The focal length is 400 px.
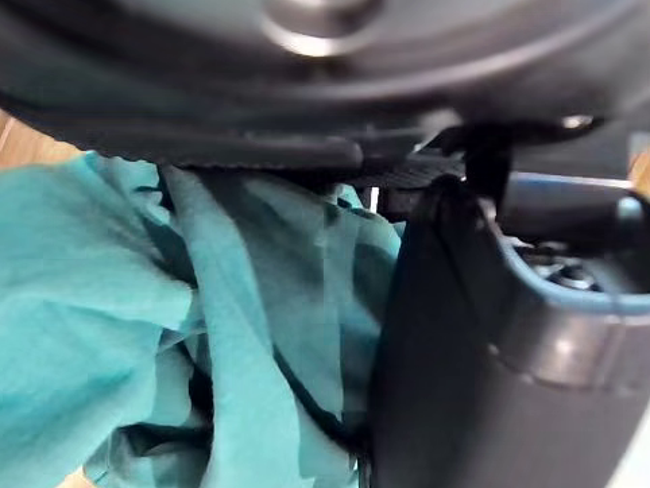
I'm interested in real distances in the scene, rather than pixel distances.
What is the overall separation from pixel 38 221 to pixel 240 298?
38mm

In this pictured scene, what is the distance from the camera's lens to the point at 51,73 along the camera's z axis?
0.164 feet

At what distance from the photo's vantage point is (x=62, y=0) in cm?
4.3

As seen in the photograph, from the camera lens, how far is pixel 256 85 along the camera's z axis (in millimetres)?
49

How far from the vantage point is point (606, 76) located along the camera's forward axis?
0.048 meters

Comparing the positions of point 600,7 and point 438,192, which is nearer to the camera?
point 600,7

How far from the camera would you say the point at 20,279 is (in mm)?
65

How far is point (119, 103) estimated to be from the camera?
0.174ft

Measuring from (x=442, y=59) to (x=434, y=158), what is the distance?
0.063ft

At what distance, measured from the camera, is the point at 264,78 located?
0.049 metres

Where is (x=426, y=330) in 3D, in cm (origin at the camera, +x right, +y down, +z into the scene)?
(1.6, 1.4, 6.4)

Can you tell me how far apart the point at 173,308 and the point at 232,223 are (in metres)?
0.019

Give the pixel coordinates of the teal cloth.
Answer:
[34, 320]

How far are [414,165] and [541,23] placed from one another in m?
0.027

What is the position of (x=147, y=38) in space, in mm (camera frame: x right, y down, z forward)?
(-20, -23, 46)

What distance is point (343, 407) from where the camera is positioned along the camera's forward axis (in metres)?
0.085

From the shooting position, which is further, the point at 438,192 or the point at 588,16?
the point at 438,192
